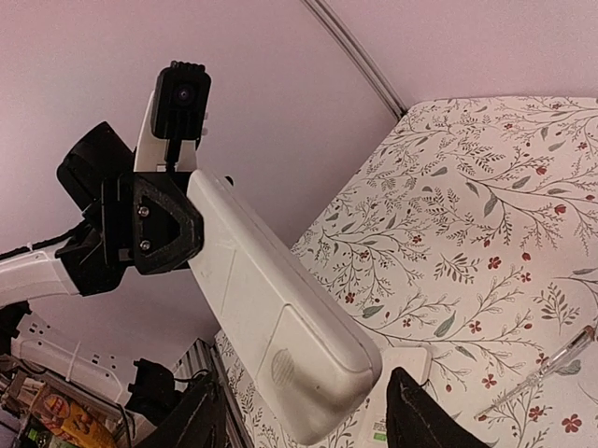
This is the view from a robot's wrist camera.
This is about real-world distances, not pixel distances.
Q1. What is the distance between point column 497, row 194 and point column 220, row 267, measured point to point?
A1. Around 382 millimetres, point to point.

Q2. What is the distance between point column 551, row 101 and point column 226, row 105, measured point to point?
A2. Around 591 millimetres, point to point.

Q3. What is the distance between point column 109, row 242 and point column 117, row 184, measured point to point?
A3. Around 40 millimetres, point to point.

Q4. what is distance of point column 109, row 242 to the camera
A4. Depth: 193 millimetres.

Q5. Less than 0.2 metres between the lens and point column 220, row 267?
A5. yes

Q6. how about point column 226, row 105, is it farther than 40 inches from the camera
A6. no

